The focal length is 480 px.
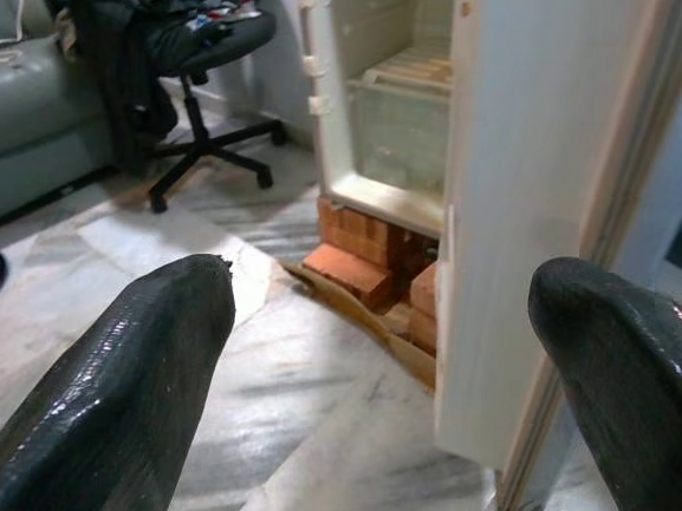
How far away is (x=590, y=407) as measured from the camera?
8.0cm

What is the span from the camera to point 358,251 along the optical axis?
1114 millimetres

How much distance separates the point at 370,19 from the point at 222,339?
0.956m

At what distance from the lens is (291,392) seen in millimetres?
930

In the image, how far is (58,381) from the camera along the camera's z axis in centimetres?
6.1

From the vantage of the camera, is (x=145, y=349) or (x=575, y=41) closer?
(x=145, y=349)

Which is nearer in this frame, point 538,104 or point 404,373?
point 538,104

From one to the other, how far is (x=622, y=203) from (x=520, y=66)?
10.8 centimetres

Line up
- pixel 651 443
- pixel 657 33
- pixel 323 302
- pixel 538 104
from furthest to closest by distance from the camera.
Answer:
pixel 323 302 > pixel 538 104 > pixel 657 33 > pixel 651 443

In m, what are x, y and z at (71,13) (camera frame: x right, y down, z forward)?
(-0.632, -0.569, 1.149)

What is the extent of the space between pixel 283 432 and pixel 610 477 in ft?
2.809

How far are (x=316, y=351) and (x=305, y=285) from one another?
17.9 centimetres

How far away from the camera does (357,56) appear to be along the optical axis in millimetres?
943

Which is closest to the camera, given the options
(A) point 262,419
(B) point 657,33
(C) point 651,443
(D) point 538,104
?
(C) point 651,443

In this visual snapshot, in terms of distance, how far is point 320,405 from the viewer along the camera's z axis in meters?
0.905

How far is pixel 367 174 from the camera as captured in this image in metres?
1.061

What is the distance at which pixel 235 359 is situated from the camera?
1001 millimetres

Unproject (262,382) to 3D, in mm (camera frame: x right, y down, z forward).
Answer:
(-152, 249, 952)

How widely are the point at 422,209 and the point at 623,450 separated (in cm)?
90.1

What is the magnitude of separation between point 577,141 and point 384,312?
2.569 feet

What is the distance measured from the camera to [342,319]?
1.057 meters

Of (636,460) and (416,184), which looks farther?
(416,184)

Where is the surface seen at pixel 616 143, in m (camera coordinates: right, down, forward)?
(0.165, -0.067, 0.285)
